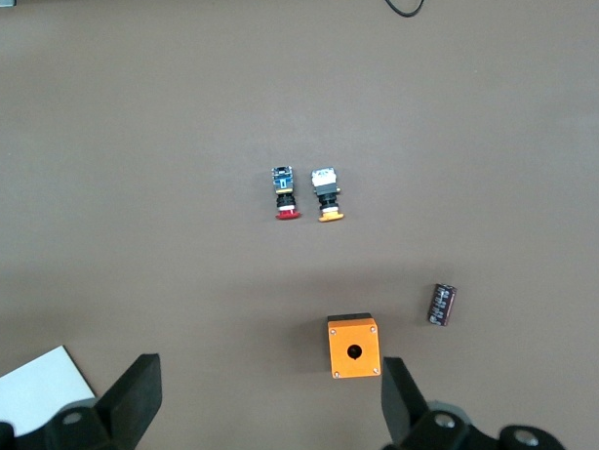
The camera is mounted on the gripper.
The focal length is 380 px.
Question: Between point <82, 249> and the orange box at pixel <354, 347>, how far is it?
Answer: 18.7 inches

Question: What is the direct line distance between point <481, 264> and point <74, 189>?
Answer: 26.6 inches

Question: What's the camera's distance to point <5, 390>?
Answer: 19.9 inches

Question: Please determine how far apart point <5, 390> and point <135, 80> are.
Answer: 19.2 inches

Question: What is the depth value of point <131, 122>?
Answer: 24.0 inches

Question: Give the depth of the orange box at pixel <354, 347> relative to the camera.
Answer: 22.5 inches

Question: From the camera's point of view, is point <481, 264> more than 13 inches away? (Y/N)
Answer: Y

